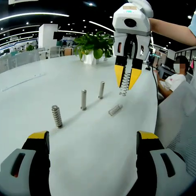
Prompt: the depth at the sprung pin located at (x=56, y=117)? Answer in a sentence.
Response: The depth of the sprung pin located at (x=56, y=117) is 15 centimeters.

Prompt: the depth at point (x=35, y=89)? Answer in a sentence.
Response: The depth of point (x=35, y=89) is 28 centimeters.

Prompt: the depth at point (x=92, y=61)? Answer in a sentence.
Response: The depth of point (x=92, y=61) is 68 centimeters.

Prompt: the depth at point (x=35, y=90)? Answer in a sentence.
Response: The depth of point (x=35, y=90) is 28 centimeters.

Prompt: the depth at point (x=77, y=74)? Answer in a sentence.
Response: The depth of point (x=77, y=74) is 46 centimeters.

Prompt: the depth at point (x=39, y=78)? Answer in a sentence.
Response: The depth of point (x=39, y=78) is 37 centimeters.

